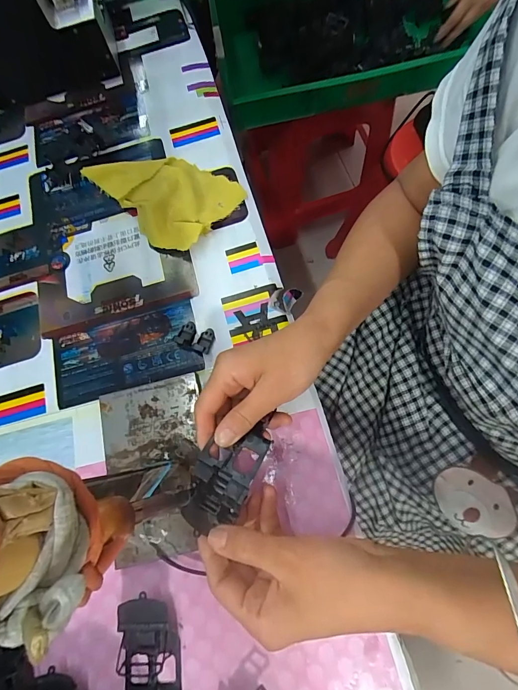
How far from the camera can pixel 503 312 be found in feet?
0.86

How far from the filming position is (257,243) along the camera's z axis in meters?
0.40

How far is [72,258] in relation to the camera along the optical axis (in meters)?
0.41

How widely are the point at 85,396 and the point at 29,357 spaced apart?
82 millimetres

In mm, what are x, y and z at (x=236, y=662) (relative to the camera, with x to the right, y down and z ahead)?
(-19, 247, 313)

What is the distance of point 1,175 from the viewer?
44.3 cm

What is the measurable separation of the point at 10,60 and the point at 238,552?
58.7 centimetres

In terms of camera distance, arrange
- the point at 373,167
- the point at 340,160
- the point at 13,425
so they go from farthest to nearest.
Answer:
the point at 340,160, the point at 373,167, the point at 13,425

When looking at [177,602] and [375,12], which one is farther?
[375,12]

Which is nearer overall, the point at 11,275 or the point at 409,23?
the point at 11,275

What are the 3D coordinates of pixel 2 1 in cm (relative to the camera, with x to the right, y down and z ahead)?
(-27.6, -37.2, 34.8)

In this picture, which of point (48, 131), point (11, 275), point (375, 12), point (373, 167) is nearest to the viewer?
point (11, 275)

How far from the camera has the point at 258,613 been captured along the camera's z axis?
253mm

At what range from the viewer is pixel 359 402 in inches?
18.03

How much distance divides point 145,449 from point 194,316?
5.50 inches

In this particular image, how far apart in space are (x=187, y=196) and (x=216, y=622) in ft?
1.35

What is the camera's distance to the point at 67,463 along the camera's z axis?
359 mm

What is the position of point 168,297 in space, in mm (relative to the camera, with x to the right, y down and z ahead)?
(-99, -53, 395)

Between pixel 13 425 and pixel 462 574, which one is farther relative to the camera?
pixel 13 425

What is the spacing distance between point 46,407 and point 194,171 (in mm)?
314

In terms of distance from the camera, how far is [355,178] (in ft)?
4.36

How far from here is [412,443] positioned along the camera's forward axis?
440 mm

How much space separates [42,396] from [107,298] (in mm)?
122
